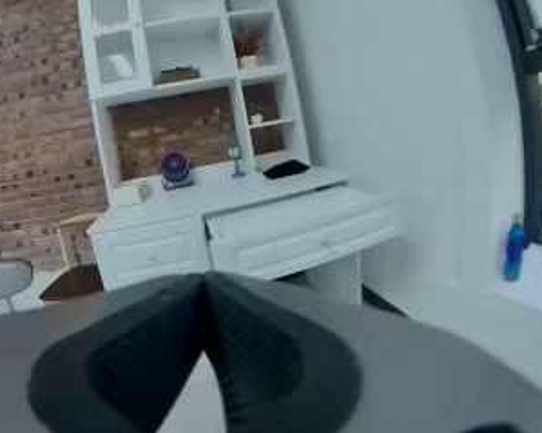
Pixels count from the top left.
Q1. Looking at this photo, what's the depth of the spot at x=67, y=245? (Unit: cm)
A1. Approximately 133.4 cm.

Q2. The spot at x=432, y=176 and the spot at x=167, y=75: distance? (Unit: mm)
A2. They're about 1208 mm apart.

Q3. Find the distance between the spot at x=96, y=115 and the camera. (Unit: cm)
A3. It's 99.6 cm away.

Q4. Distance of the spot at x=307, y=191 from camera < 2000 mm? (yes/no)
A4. yes

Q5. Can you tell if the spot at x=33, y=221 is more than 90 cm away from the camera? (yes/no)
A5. yes

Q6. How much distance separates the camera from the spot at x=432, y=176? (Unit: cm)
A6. It's 94.1 cm away.

